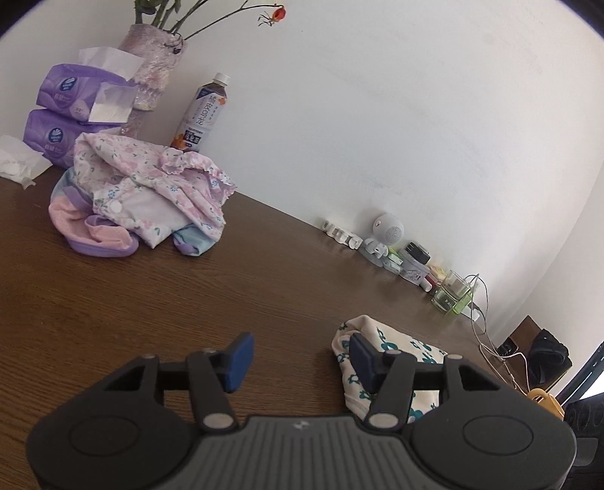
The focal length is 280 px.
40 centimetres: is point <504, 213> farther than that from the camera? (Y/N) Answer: Y
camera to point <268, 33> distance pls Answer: around 41.0 centimetres
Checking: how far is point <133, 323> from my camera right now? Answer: around 18.1 centimetres
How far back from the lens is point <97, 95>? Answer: around 21.7 centimetres
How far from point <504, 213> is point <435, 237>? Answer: around 36.7 centimetres
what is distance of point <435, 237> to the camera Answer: around 83.0 centimetres
